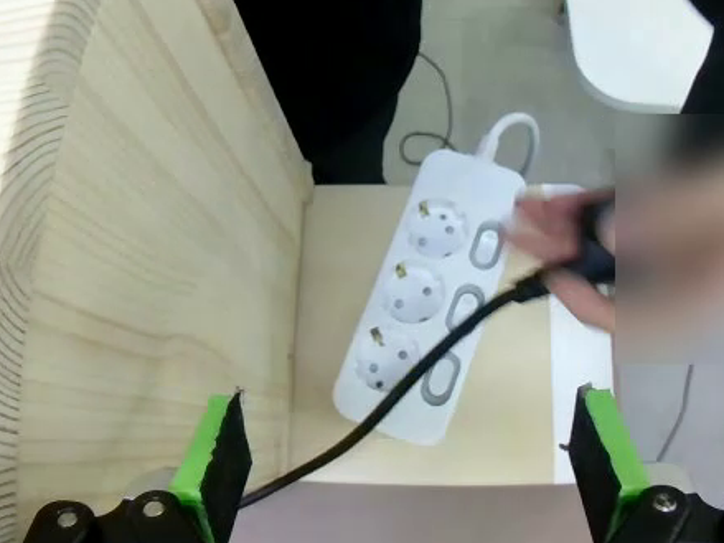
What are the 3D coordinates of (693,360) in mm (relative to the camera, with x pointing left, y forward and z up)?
(-753, 1209, -213)

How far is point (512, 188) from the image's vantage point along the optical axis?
0.35 meters

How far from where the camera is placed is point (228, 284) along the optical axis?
25.3 centimetres

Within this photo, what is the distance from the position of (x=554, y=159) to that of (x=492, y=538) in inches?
44.84

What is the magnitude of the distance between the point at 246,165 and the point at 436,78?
1.26m

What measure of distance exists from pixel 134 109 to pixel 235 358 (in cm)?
13.4

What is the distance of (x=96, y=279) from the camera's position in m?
0.14

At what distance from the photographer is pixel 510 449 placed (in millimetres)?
351

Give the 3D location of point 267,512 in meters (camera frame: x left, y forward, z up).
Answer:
(0.069, 0.407, -0.175)

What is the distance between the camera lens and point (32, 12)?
0.374 feet

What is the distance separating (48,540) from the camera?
0.08 metres

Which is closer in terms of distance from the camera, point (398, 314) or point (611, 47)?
point (398, 314)

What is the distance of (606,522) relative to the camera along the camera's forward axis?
100 mm

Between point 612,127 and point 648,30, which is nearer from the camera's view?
point 648,30

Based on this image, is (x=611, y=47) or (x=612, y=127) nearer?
(x=611, y=47)

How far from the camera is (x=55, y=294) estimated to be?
12.5 cm

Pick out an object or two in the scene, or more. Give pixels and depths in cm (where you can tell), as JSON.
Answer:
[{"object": "white power strip", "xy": [418, 311], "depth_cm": 34.3}, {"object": "cable", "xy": [297, 472]}]
